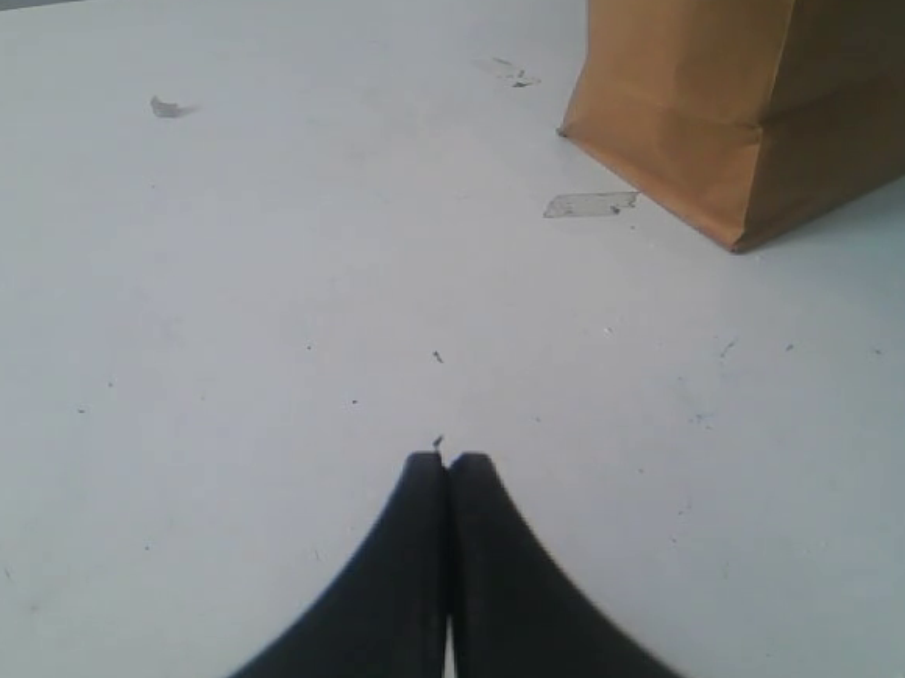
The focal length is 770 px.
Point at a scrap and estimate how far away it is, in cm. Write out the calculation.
Pixel: (590, 204)
Opposite edges: (546, 207), (635, 202)
Apparent size = √((635 - 546)² + (207 - 202)²) = 89 px
True size ≈ 4.6 cm
Distance = focal length × true size / apparent size = 770 × 4.6 / 89 = 39.8 cm
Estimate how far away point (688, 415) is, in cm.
29.2
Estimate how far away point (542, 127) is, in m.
0.463
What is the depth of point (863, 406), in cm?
29.5
